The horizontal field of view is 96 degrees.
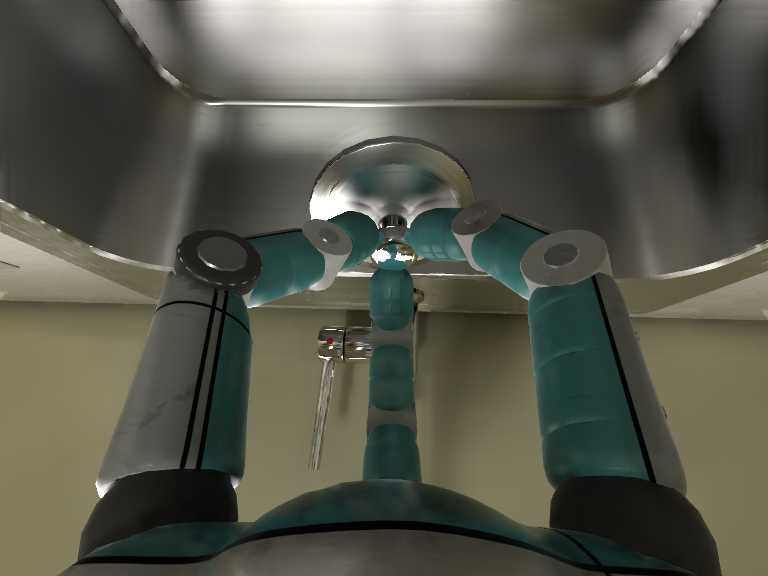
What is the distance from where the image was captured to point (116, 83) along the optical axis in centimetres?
26.8

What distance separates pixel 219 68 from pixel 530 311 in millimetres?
349

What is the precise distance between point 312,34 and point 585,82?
0.24 meters

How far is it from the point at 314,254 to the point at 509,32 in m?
0.28

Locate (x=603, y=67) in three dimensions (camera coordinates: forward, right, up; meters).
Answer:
(0.290, 0.184, 0.185)

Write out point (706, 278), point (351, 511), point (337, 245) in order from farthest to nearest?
point (706, 278), point (337, 245), point (351, 511)

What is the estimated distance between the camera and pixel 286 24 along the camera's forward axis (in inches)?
10.45

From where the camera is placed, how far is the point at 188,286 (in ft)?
0.23

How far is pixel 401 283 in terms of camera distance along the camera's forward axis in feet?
0.44

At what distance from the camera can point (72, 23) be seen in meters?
0.23

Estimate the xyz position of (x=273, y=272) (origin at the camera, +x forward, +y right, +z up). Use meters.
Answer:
(0.086, -0.027, 0.004)

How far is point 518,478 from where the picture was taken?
0.34m

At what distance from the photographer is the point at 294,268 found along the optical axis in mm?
91

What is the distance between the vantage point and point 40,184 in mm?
220

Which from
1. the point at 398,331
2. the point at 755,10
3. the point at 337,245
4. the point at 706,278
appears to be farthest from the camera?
the point at 706,278

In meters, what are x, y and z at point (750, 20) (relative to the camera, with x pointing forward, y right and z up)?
(0.219, 0.233, 0.170)

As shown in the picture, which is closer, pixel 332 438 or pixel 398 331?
pixel 398 331

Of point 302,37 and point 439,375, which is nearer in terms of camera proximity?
point 302,37

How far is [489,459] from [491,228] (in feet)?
1.07

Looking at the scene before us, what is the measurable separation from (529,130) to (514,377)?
25.0cm

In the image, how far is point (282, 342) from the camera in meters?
0.40

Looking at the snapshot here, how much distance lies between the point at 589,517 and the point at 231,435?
0.173ft

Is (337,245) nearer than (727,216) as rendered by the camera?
Yes
